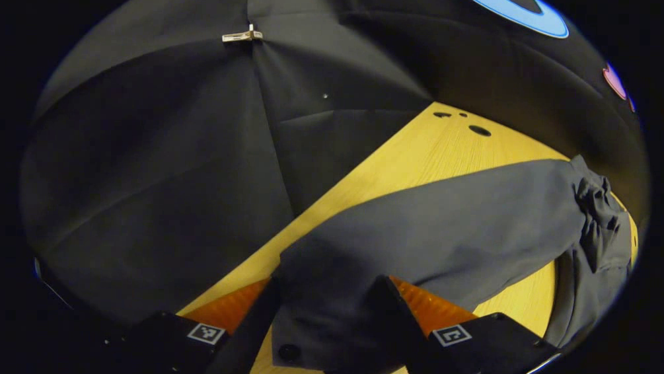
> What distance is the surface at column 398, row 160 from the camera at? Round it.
Approximately 12in.
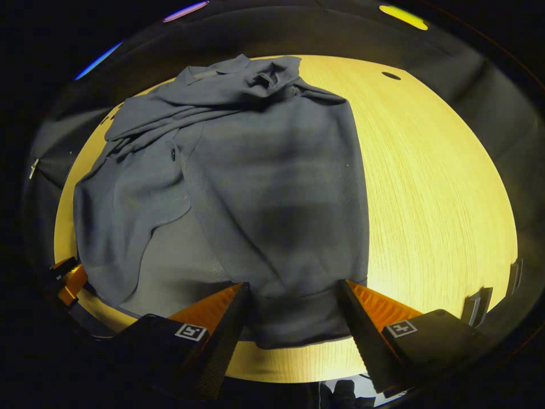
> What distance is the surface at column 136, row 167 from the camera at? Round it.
Approximately 8in.
